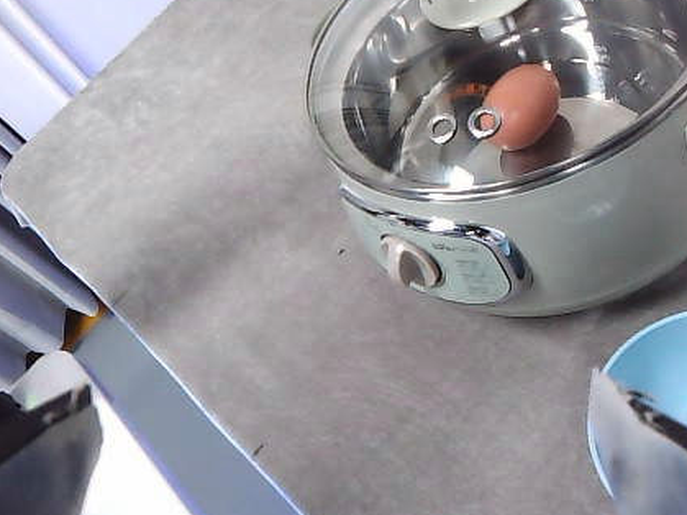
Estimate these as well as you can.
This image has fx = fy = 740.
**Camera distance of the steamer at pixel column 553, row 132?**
48.1 cm.

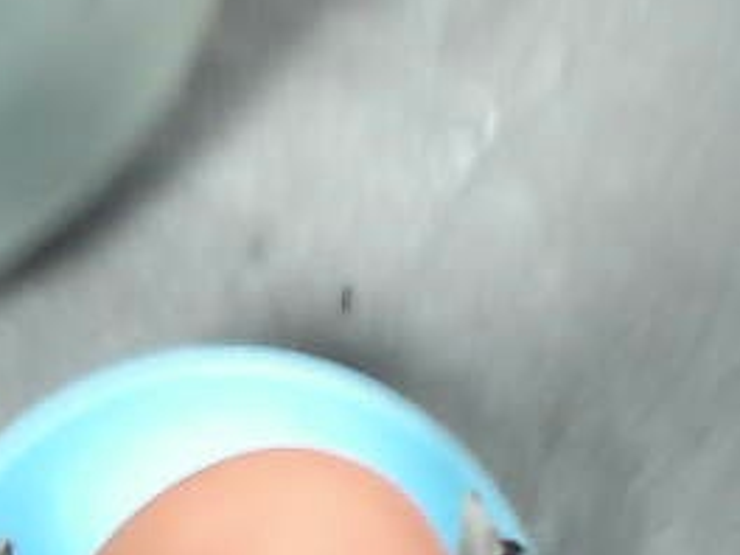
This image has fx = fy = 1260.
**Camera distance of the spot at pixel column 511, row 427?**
29.4 cm.

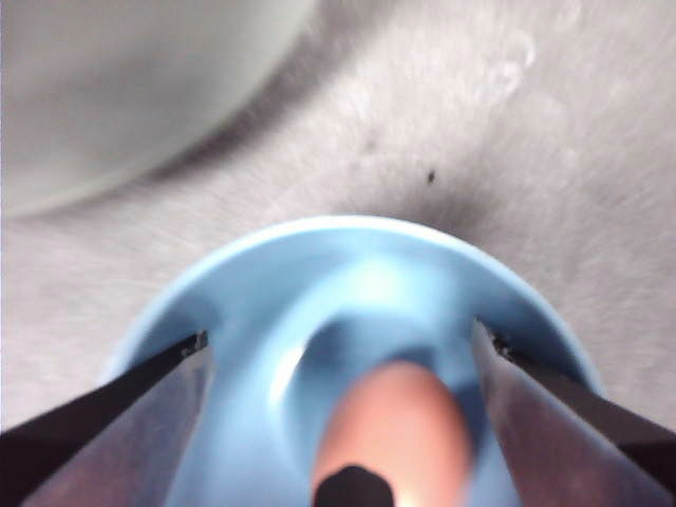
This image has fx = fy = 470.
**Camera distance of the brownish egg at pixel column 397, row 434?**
11.5 cm.

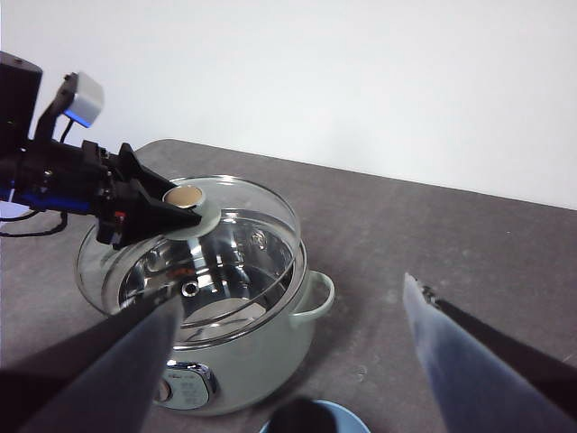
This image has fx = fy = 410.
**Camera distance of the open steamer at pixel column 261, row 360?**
41.6 cm.

